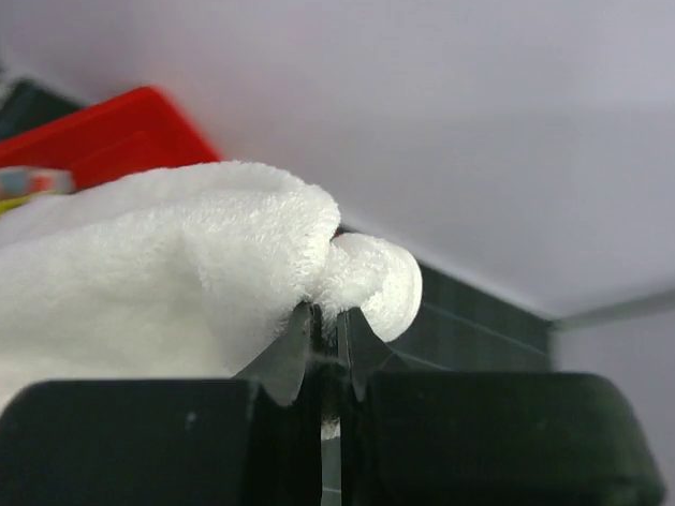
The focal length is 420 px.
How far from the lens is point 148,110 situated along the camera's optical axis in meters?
0.560

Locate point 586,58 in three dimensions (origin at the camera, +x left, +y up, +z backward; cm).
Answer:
(-26.7, 20.9, -44.5)

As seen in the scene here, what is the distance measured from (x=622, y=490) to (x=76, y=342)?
0.660ft

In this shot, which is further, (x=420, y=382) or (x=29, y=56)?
(x=29, y=56)

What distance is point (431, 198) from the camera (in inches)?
27.10

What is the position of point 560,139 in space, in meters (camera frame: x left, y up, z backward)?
(-0.293, 0.148, -0.546)

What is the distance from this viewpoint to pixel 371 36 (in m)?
0.452

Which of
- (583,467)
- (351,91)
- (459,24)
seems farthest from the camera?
(351,91)

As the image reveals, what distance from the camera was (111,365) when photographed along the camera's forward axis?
0.621 ft

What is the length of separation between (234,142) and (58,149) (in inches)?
8.88

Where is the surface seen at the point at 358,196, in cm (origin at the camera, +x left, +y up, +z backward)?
(-3.6, 9.4, -70.4)

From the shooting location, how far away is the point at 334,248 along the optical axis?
15.3cm

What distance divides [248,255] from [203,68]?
45.1 centimetres

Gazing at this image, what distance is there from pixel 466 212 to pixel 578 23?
338 mm

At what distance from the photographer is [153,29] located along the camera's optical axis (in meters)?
0.473

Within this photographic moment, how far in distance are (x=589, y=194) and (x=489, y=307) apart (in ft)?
1.038

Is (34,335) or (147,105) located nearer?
(34,335)

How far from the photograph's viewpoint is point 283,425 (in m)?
0.047

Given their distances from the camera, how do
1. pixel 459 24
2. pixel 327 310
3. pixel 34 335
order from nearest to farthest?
pixel 327 310 < pixel 34 335 < pixel 459 24

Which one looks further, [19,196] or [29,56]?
[29,56]

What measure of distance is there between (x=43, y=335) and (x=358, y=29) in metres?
0.412

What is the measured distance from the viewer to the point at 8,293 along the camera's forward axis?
0.535 ft

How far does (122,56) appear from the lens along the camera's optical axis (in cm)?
51.1
